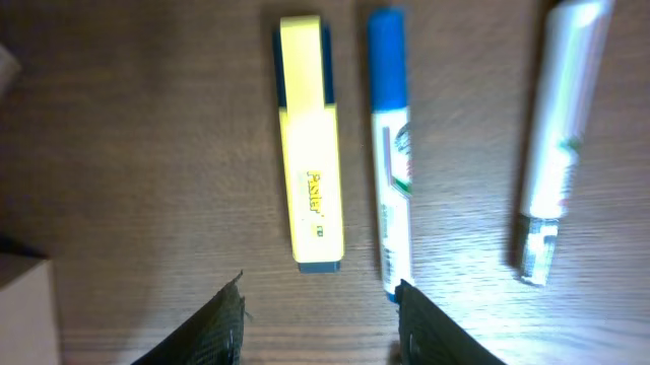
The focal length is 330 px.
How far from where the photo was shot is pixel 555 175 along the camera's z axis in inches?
5.87

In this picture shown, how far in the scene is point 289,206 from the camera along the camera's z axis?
159mm

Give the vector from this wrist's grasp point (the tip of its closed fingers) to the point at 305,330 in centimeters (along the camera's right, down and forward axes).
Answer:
(-1.0, 5.4, 10.1)

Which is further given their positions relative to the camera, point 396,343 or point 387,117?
point 396,343

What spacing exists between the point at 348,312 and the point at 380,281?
0.090 ft

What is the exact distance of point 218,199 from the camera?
171 millimetres

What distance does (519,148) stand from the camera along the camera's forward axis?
0.160 m

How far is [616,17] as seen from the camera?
0.142 m

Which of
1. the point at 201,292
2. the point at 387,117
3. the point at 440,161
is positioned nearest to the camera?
the point at 387,117

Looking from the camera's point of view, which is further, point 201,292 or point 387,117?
point 201,292

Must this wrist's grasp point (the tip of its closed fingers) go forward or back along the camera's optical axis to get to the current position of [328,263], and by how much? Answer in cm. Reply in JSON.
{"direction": "forward", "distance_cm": 7.0}

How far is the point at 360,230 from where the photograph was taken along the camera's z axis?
0.175 m

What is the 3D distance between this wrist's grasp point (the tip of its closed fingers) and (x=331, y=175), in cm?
6.8

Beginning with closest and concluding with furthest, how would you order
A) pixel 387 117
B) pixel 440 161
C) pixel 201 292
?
pixel 387 117 → pixel 440 161 → pixel 201 292

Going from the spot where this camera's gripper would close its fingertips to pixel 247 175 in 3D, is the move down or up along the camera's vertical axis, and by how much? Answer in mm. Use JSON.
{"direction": "up", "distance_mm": 38}

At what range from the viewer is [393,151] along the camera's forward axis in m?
0.145

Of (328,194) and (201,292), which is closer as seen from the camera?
(328,194)

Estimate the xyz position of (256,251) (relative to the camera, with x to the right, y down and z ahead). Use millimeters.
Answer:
(-36, 39, 180)

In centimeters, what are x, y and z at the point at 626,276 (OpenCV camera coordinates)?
(17.0, 5.3, 18.2)

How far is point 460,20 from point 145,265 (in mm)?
202

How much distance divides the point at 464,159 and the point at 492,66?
0.044 meters

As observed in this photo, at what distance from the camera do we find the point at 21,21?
0.145 metres

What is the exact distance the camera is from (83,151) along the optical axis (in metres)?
0.163

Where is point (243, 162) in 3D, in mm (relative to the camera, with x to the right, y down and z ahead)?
(-39, -9, 164)

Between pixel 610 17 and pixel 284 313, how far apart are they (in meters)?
0.215

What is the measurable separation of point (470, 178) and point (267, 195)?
103mm
